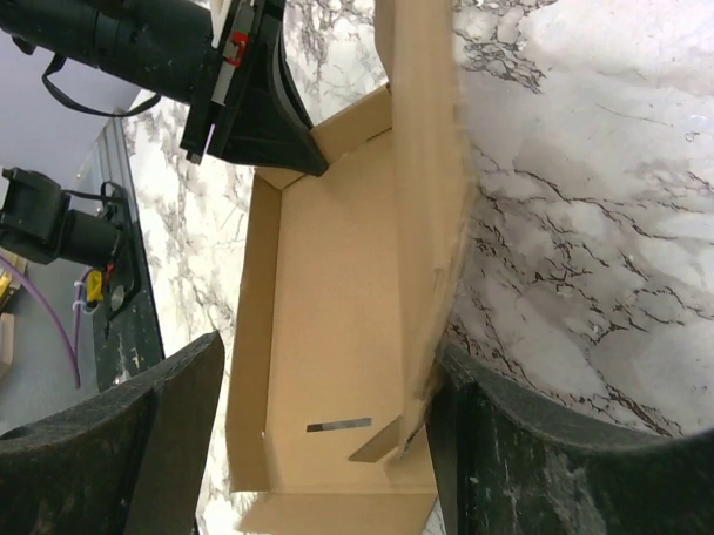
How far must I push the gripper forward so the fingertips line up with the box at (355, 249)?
13.5 centimeters.
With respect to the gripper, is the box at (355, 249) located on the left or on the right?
Right.
